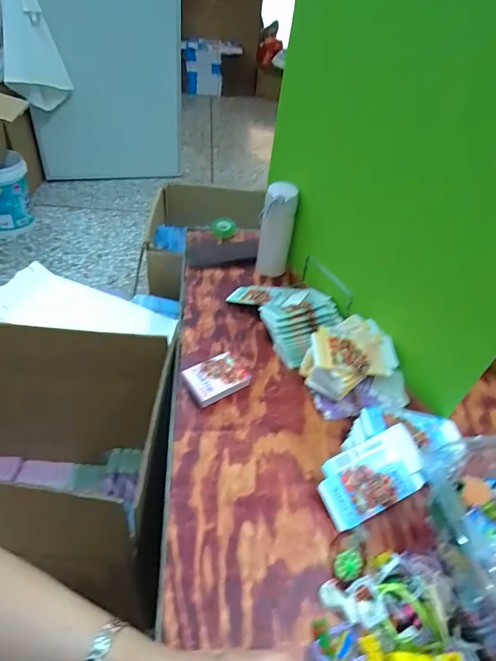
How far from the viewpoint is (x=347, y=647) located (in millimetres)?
408

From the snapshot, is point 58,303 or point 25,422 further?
point 58,303

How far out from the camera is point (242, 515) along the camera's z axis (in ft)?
1.65

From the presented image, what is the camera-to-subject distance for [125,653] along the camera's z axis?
0.30m

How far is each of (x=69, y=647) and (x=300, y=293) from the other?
24.76 inches

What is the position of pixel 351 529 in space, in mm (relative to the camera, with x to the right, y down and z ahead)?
(131, 252, 498)

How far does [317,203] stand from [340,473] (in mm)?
705

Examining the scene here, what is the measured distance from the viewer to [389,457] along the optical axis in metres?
0.54

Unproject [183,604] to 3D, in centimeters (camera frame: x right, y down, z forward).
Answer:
(-7.0, 29.8, 42.7)

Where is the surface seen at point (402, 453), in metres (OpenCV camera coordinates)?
(0.213, 0.170, 0.542)

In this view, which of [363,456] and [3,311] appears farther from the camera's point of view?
[3,311]

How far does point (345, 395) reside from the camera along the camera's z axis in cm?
62.7

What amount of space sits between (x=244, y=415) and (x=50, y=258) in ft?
5.42

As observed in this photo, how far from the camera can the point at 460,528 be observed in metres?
0.41

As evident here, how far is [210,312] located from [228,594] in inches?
18.78

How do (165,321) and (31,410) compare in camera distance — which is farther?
(165,321)

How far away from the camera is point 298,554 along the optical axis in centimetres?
47.4

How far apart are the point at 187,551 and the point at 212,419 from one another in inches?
7.36

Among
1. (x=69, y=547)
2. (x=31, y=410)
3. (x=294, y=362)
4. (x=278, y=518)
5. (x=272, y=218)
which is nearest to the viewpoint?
(x=278, y=518)

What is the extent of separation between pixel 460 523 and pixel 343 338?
0.30 meters

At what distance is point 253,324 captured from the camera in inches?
30.25

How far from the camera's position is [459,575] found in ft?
1.44

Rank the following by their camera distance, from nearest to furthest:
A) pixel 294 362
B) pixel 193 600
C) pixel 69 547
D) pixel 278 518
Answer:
pixel 193 600
pixel 278 518
pixel 69 547
pixel 294 362
